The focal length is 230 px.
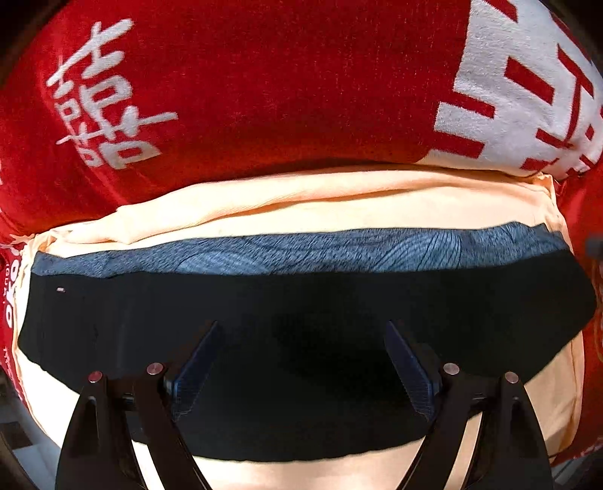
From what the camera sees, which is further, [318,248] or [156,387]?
[318,248]

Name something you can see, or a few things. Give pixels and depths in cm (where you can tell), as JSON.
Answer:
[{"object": "pants", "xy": [301, 301], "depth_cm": 16.4}, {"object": "peach cloth", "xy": [301, 203], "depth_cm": 17.3}, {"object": "red blanket", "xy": [263, 94]}]

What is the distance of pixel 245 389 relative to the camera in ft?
0.461

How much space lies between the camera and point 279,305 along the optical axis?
0.165 meters

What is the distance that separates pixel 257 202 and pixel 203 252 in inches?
2.49

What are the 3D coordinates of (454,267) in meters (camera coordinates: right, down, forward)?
(0.123, 0.010, 0.159)

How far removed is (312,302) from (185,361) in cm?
10.2

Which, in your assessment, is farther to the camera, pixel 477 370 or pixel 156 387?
pixel 477 370

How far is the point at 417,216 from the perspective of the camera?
0.549 feet

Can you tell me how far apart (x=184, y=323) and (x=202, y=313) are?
0.020 meters

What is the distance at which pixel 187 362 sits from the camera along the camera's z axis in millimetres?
77

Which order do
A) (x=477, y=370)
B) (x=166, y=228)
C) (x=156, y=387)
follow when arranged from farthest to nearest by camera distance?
1. (x=166, y=228)
2. (x=477, y=370)
3. (x=156, y=387)

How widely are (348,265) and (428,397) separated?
118 millimetres

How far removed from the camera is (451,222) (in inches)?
6.51

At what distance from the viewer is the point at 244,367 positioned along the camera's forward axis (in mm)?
148

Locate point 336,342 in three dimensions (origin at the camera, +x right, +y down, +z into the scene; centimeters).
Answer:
(2.4, 5.9, 15.0)

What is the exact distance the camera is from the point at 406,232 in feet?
0.557

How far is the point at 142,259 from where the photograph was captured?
7.48 inches
